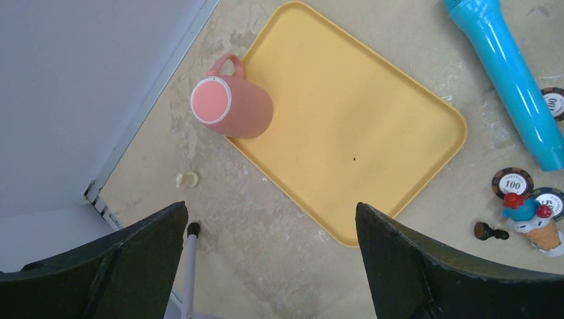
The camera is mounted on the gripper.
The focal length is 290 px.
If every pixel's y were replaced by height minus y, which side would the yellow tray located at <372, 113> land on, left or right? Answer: right
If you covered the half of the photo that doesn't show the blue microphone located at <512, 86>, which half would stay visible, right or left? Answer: right
